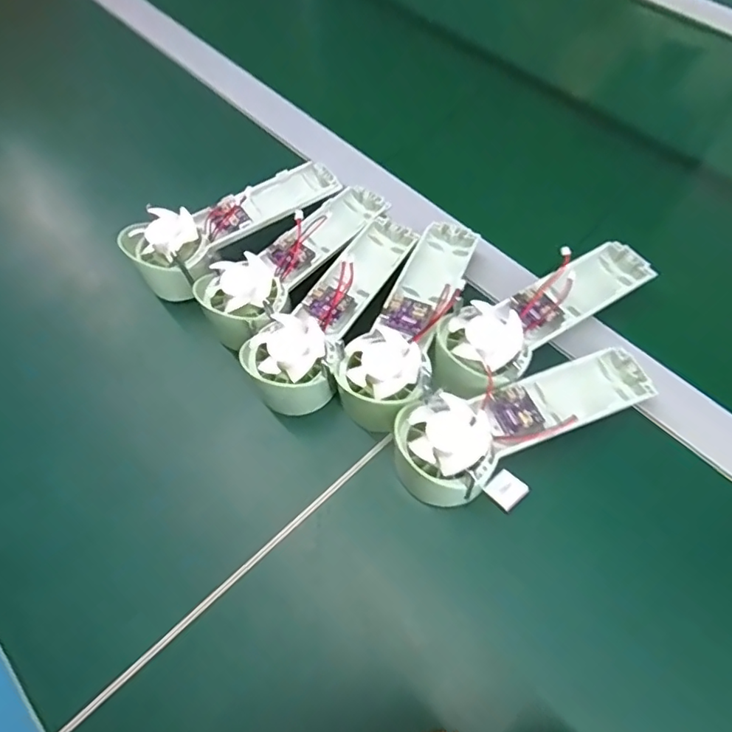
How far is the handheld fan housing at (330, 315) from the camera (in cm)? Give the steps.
Endpoints: (256, 392), (418, 235)
Actual size ≈ 16.5 cm
Size in the image = √((418 − 256)² + (392 − 235)²) = 226 px
Focal length ≈ 550 px
Distance from the camera = focal length × actual size / size in the image = 550 × 16.5 / 226 = 40.2 cm
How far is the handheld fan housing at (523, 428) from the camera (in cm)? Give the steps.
Endpoints: (395, 467), (657, 393)
Actual size ≈ 17.4 cm
Size in the image = √((657 − 395)² + (467 − 393)²) = 272 px
Distance from the camera = focal length × actual size / size in the image = 550 × 17.4 / 272 = 35.2 cm
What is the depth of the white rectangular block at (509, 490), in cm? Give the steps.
Endpoints: (493, 478), (519, 502)
Actual size ≈ 2.3 cm
Size in the image = √((519 − 493)² + (502 − 478)²) = 35 px
Distance from the camera = focal length × actual size / size in the image = 550 × 2.3 / 35 = 36.1 cm
